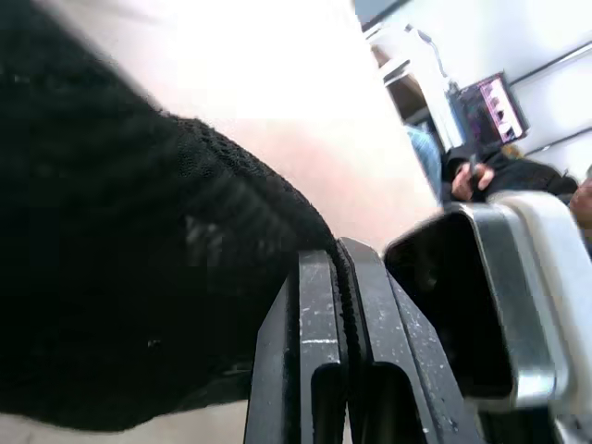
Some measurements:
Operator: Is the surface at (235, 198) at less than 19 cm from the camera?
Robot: yes
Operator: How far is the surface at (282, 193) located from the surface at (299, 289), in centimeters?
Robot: 3.2 cm
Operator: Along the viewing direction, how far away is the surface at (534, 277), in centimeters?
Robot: 8.9 cm
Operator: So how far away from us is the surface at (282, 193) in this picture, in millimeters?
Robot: 95 mm
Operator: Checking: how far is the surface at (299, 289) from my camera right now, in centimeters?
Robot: 7.1 cm
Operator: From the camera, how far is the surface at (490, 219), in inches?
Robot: 3.7 in
